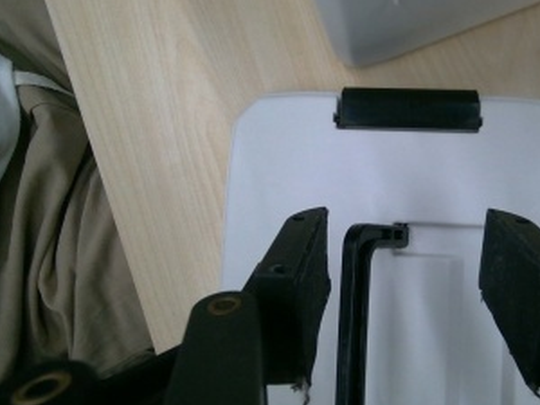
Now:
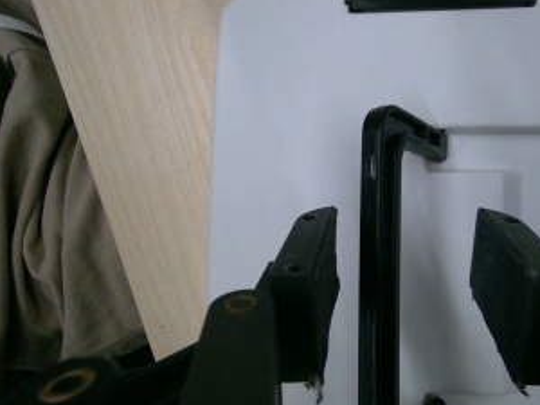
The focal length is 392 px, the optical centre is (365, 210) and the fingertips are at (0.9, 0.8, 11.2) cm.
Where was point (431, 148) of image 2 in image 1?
[395, 242]
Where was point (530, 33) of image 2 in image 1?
[474, 152]
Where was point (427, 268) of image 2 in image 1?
[388, 330]
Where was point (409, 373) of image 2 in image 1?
out of view
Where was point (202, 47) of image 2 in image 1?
[215, 134]
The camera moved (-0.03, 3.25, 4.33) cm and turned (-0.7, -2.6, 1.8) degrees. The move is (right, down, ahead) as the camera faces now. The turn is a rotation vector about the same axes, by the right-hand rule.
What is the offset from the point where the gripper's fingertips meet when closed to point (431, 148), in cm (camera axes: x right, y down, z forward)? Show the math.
Match in image 1: (395, 242)
Lens distortion: small
Corrected for the turn = (395, 242) rotated by (0.7, 2.6, -1.8) degrees = (414, 236)
Parallax in y = 236 − 148 = 88 px
Pixels from centre = 236 − 210 = 26 px
Depth = (focal length × move down − pixels from centre × move ahead) / parallax = (392 × 3.25 − 26 × 4.33) / 88 = (1274 − 112.58) / 88 = 1161.42 / 88 = 13.2 cm
Right of the camera = (x − centre x) × depth / focal length = (431 − 365) × 13.2 / 392 = 2.2 cm
Down from the camera = (y − centre y) × depth / focal length = (148 − 210) × 13.2 / 392 = -2.1 cm
From the fingertips = (right, down, depth) − fingertips = (2.2, -2.1, 13.2) − (0.9, 0.8, 11.2) = (1.3, -2.9, 2.0) cm
If I closed now, would that point be between the fingertips? no
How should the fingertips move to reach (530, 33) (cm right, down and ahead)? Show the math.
Match in image 1: (474, 152)
Lens distortion: small
Corrected for the turn = (474, 152) rotated by (0.7, 2.6, -1.8) degrees = (492, 143)
Parallax in y = 143 − 33 = 110 px
Pixels from centre = 143 − 210 = -67 px
Depth = (focal length × move down − pixels from centre × move ahead) / parallax = (392 × 3.25 − (-67) × 4.33) / 110 = (1274 − (-290.11)) / 110 = 1564.11 / 110 = 14.2 cm
Right of the camera = (x − centre x) × depth / focal length = (530 − 365) × 14.2 / 392 = 6.0 cm
Down from the camera = (y − centre y) × depth / focal length = (33 − 210) × 14.2 / 392 = -6.4 cm
From the fingertips = (right, down, depth) − fingertips = (6.0, -6.4, 14.2) − (0.9, 0.8, 11.2) = (5.1, -7.2, 3.0) cm
If I closed now, would that point be between the fingertips? no
